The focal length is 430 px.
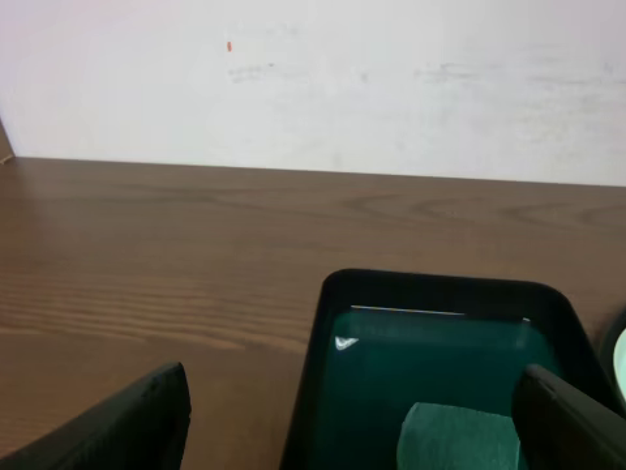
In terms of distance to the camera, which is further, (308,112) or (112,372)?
(308,112)

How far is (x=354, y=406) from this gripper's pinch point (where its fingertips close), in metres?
0.20

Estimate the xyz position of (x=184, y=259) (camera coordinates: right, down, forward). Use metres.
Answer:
(-0.125, 0.024, 0.432)

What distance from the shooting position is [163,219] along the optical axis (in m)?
0.50

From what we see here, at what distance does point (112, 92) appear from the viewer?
1.972 ft

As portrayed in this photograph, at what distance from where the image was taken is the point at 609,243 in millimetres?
434

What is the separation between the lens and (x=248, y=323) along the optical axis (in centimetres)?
35.0

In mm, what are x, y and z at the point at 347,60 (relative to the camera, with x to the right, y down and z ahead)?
(44, -218, 527)

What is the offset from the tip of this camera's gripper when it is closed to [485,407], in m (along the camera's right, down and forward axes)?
(0.105, 0.079, 0.172)

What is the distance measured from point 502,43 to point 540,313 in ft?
1.12

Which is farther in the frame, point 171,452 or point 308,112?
point 308,112

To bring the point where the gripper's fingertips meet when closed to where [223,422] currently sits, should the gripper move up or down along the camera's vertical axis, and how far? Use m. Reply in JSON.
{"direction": "down", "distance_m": 0.084}

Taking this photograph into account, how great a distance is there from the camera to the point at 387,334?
32.6 centimetres

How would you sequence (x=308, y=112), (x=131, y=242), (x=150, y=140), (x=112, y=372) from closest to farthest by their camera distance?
(x=112, y=372) → (x=131, y=242) → (x=308, y=112) → (x=150, y=140)

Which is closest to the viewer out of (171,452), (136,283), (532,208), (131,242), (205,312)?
(171,452)

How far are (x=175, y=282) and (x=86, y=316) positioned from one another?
0.07 metres

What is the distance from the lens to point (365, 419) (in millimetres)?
265

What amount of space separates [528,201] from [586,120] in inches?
5.08

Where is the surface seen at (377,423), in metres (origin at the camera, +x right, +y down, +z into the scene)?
(0.041, 0.118, 0.262)

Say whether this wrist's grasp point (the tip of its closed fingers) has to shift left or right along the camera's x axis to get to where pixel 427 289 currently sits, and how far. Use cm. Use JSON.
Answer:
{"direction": "right", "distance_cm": 8.4}

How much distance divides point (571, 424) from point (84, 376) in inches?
12.63

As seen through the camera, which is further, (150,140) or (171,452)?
(150,140)

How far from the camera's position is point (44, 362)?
1.055ft

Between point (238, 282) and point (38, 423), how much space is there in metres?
0.17

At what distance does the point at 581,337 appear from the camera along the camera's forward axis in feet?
0.89

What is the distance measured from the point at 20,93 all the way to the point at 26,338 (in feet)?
1.43

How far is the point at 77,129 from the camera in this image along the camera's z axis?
25.22 inches
